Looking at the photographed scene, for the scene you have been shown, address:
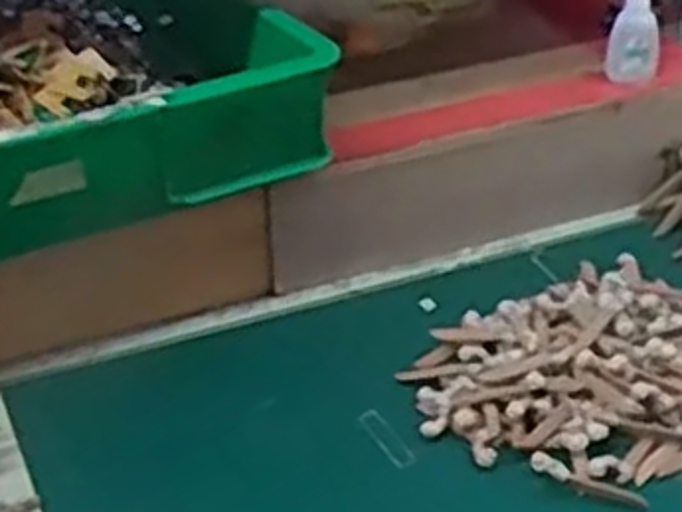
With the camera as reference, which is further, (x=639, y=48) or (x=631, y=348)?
(x=639, y=48)

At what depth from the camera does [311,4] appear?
0.941 metres

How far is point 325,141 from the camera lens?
78.4 centimetres

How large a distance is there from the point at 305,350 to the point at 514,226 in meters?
0.211

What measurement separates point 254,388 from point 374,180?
169 millimetres

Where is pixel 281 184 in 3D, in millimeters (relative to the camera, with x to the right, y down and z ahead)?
(-38, -45, 787)

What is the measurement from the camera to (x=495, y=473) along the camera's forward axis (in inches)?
26.93

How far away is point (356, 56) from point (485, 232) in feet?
0.572

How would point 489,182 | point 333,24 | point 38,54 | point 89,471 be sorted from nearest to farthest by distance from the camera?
point 89,471, point 38,54, point 489,182, point 333,24

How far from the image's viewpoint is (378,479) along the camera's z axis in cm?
68.6

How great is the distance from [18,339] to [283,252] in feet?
0.595

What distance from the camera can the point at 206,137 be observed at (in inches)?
28.97

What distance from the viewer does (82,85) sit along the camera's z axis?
30.19 inches

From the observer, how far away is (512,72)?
3.022 ft

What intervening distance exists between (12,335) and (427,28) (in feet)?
1.329

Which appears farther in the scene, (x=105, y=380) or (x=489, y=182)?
(x=489, y=182)

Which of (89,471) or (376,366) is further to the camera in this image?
(376,366)

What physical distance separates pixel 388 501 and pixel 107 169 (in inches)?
9.86

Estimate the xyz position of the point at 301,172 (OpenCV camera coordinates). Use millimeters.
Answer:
(-26, -53, 788)

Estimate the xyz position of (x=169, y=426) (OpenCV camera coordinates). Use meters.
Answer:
(-0.103, 0.102, 0.724)

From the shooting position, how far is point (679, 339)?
0.757 metres

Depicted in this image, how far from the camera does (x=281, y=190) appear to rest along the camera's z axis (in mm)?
788

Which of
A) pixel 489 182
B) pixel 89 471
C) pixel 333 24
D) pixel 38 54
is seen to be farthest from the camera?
pixel 333 24
